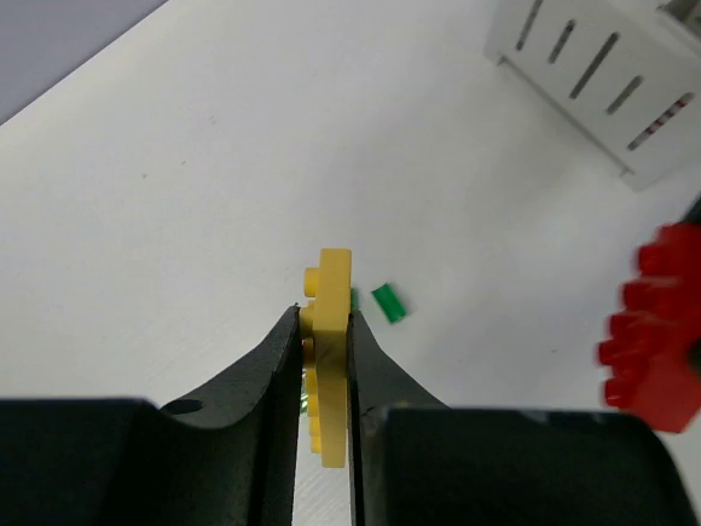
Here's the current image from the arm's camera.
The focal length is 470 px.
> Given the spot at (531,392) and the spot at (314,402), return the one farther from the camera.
spot at (531,392)
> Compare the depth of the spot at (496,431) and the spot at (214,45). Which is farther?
spot at (214,45)
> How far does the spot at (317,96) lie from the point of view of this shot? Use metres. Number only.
0.446
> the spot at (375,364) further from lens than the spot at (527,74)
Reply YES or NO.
NO
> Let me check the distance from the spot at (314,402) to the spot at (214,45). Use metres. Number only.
0.422
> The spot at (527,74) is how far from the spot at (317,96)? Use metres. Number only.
0.190
